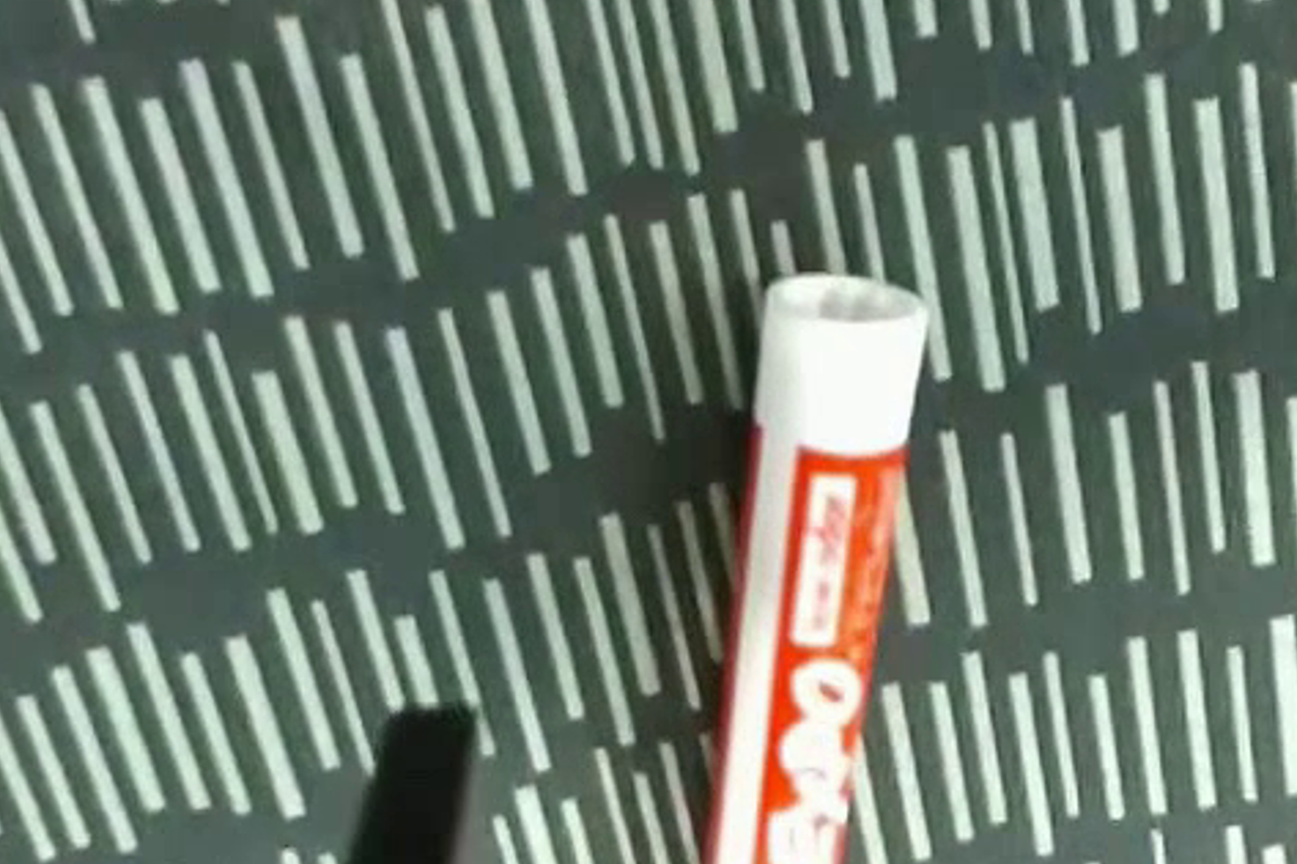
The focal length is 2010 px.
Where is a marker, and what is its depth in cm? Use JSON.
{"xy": [815, 714], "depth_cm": 23.7}
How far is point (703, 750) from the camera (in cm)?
26.3
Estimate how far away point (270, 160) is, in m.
0.226
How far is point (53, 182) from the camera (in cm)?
22.5
